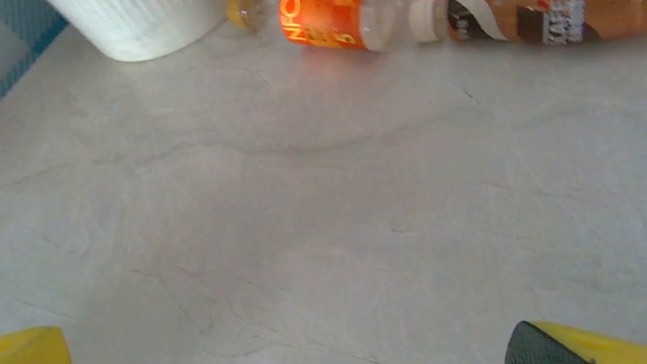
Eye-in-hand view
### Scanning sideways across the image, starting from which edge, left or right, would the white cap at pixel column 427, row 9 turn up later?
Left.

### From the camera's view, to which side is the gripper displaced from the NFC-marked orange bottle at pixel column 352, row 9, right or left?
Left.

